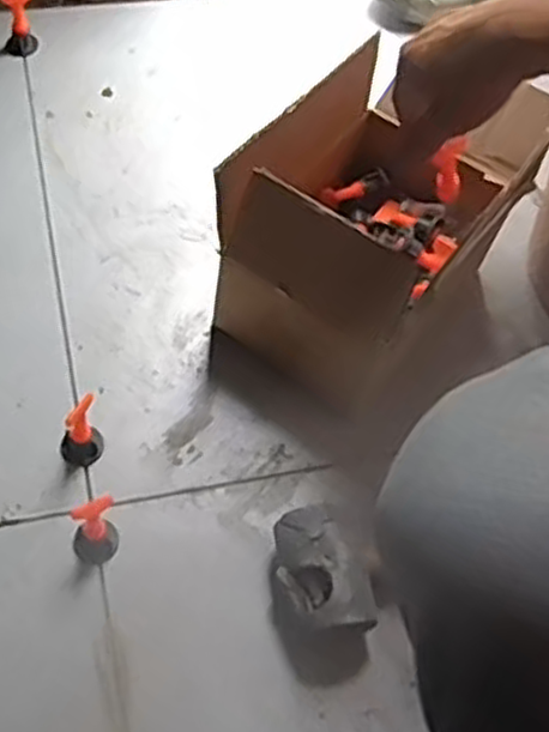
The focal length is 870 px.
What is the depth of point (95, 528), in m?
0.625
